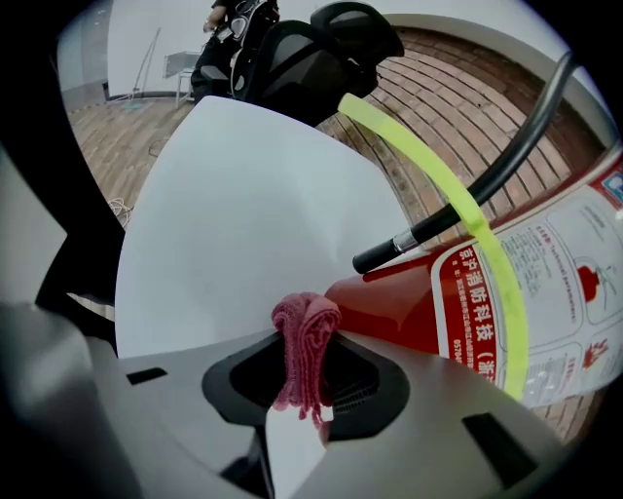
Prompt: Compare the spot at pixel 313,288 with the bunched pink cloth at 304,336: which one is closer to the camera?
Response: Looks like the bunched pink cloth at 304,336.

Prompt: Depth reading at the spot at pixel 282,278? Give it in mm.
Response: About 148mm from the camera.

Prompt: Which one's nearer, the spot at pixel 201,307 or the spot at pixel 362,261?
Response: The nearer one is the spot at pixel 201,307.

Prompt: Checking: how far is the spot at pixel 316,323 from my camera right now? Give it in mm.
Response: Depth: 86mm.

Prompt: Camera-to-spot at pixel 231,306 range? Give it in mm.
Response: It's 115mm away.

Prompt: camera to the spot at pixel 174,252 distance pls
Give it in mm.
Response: Its depth is about 103mm.

